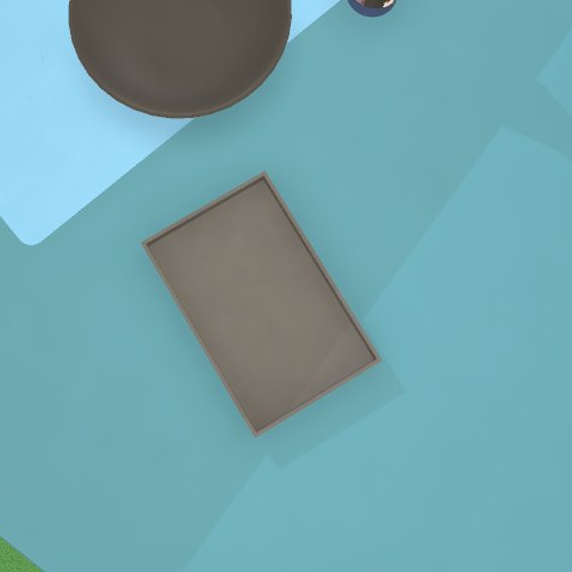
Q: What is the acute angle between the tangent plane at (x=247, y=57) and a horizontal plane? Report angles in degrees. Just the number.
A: 32
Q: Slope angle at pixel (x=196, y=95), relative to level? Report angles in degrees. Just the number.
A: 31
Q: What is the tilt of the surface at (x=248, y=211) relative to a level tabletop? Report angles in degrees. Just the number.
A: 0
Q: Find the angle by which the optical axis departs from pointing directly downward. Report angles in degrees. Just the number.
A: 8
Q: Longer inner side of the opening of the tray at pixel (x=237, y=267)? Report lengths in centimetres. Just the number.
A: 19
